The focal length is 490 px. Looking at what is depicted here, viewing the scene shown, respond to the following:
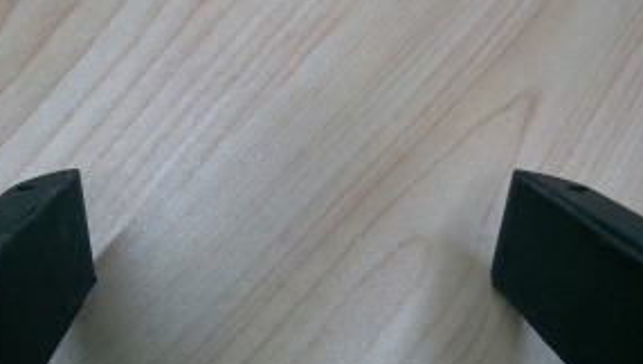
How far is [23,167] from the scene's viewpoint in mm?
102

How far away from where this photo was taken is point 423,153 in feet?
0.385

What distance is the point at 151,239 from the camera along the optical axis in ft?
0.327

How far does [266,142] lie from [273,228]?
0.021 meters

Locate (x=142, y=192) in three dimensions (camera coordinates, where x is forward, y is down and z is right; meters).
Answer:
(0.104, 0.002, -0.040)

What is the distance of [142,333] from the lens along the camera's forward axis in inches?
3.60

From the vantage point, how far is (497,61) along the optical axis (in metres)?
0.132

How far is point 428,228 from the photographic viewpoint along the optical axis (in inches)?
4.32

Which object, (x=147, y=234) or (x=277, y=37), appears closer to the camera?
(x=147, y=234)

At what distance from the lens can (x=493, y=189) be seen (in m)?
0.116

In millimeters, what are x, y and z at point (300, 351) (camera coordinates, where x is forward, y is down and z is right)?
(94, 34, -4)

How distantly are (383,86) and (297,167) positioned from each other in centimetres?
3.1

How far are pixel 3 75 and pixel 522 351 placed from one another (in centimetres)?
13.3

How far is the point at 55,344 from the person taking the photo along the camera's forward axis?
2.76 inches

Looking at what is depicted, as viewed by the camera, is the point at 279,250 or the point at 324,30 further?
the point at 324,30

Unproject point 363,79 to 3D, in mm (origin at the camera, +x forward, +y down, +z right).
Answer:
(124, -25, 10)

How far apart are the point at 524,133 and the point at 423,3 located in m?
0.044

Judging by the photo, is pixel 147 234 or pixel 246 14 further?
pixel 246 14

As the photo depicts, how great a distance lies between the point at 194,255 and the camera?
100 mm

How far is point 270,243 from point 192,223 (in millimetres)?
18

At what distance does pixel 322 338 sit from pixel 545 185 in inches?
1.91
